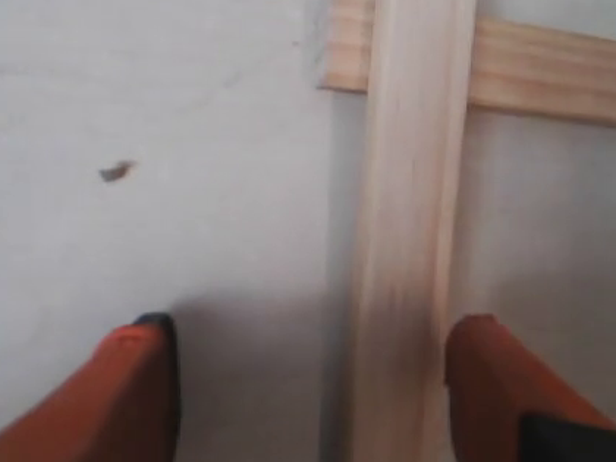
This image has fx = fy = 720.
How close are the fingertips to the back stick at (561, 72), distance-wise in millimeters?
Answer: 82 mm
